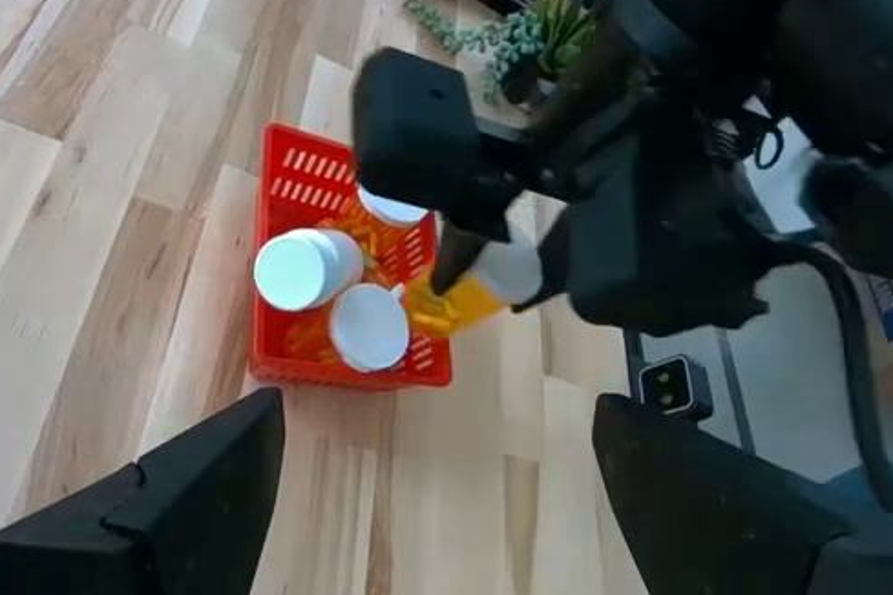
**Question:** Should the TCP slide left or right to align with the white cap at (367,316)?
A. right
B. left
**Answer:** B

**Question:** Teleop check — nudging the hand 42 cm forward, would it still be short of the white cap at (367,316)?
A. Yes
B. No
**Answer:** B

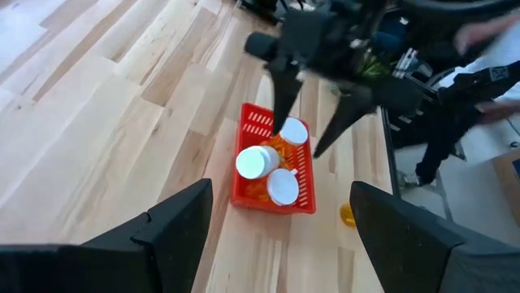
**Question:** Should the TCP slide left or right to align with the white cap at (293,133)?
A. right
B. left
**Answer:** A

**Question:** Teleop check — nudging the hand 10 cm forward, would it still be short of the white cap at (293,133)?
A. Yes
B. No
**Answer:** A

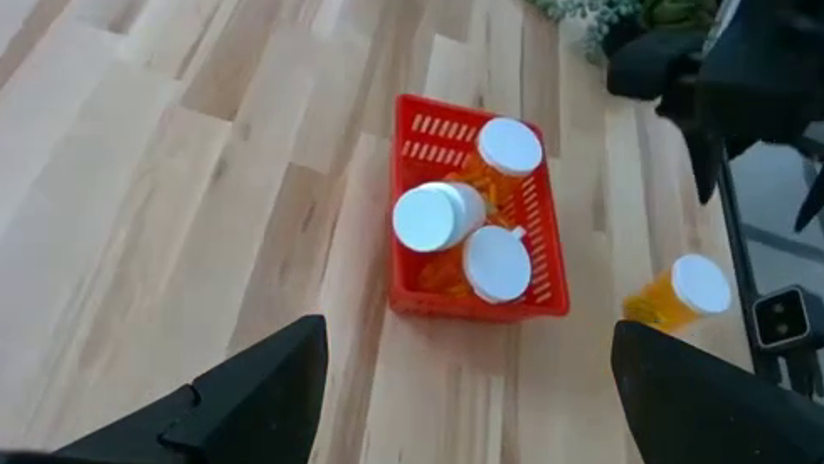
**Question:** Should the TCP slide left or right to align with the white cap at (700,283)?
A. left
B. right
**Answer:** B

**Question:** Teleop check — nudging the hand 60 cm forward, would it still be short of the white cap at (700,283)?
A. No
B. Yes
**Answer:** A

